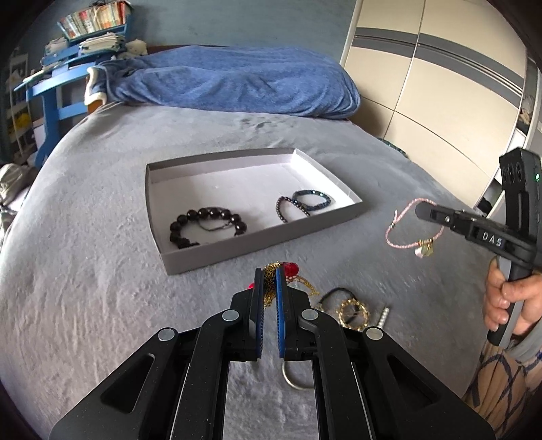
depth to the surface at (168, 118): 57.2 cm
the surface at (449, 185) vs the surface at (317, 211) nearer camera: The surface at (317, 211)
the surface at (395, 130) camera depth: 126.4 cm
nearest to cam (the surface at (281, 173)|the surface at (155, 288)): The surface at (155, 288)
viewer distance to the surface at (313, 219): 25.8 cm
